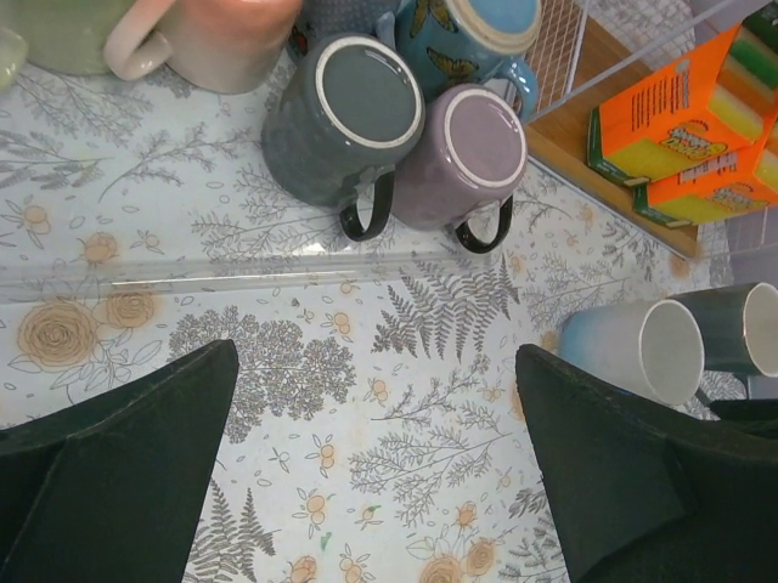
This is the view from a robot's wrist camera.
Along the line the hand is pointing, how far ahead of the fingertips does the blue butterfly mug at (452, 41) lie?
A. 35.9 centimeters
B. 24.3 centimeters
B
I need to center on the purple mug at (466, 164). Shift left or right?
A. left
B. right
B
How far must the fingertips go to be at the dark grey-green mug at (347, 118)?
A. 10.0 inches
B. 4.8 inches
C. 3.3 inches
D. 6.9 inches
D
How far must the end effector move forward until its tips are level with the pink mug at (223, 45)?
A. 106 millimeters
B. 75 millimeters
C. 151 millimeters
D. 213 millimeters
D
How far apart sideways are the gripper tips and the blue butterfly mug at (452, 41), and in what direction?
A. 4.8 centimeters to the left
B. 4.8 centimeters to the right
B
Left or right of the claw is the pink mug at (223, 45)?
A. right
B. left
B
